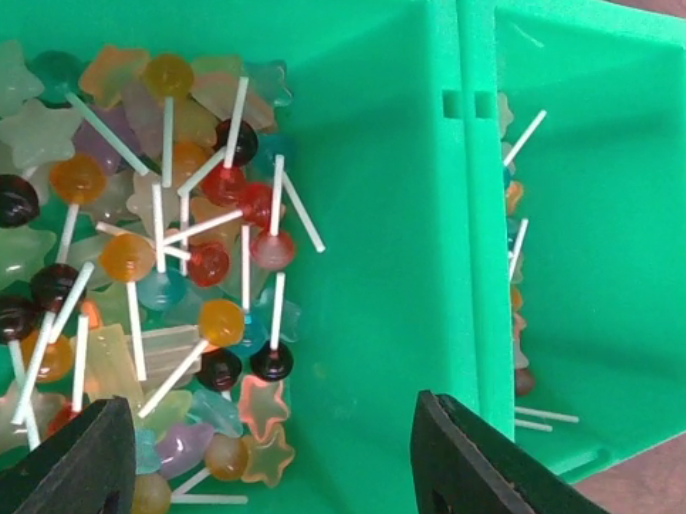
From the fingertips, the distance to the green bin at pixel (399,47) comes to 96mm.
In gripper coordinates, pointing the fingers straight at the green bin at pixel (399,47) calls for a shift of 32mm right and 54mm up.
